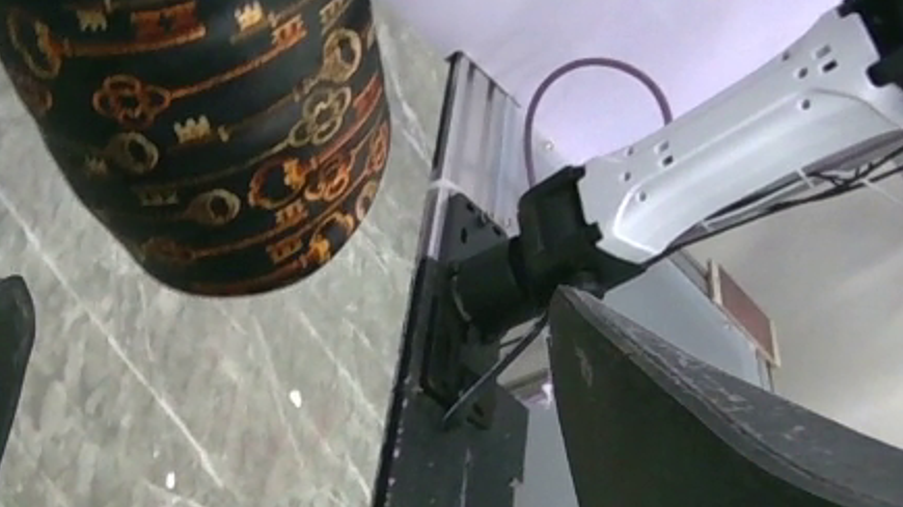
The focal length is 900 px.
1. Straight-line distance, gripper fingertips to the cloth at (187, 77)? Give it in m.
0.041
